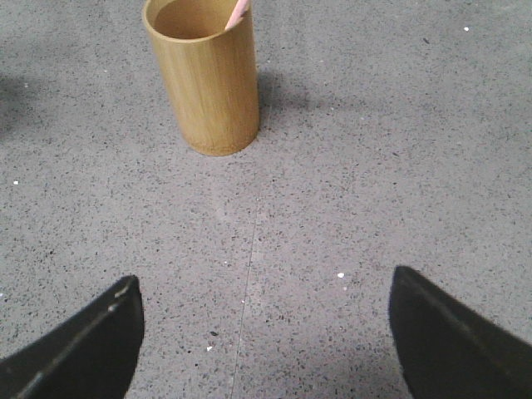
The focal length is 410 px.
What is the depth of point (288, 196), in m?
0.360
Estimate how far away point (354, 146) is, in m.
0.388
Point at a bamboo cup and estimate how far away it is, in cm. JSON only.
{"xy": [205, 60], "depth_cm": 29.0}
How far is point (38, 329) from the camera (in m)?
0.308
